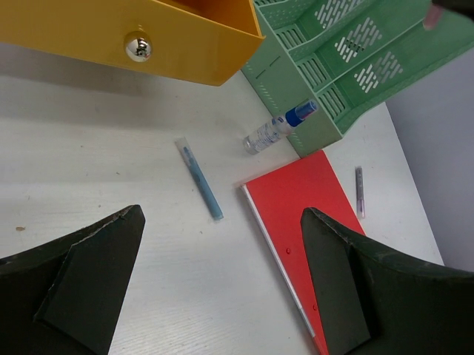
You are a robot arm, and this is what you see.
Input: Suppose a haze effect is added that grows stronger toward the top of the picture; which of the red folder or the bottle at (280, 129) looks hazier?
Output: the bottle
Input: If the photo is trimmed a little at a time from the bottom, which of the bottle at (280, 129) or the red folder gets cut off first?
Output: the red folder
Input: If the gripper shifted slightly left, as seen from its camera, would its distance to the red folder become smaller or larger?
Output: larger
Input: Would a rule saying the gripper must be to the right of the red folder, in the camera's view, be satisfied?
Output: no
